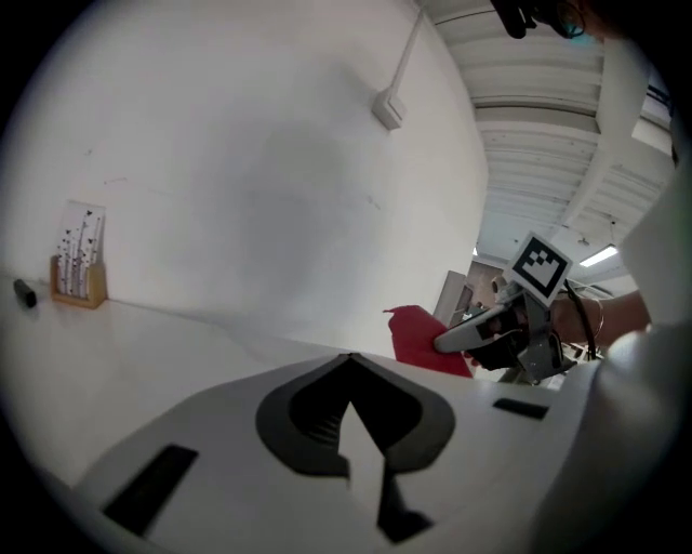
1. At what distance from the camera does the spot at (344, 312) appear in mm? A rough figure will do.
466
2. Which of the spot at (386, 355) and the spot at (358, 246) is the camera farther from?
spot at (386, 355)
3. Need to know if the spot at (384, 153) is further from the camera than the spot at (198, 231).
yes
4. What's the distance to the spot at (356, 304) from the camera position in mm? A rough figure will do.
490
5. How far does the camera sit from the spot at (257, 214) in mm? A rough figure will do.
251
6. distance from the spot at (356, 304) to the spot at (384, 153) in mm? A rough figure will do.
447
7. Length of the straight line joining the spot at (198, 231) and the spot at (257, 214) in mm? A rough figure will do.
101
8. How far does the spot at (344, 312) sit from the spot at (386, 355) in mm? A rough figure will do.
471
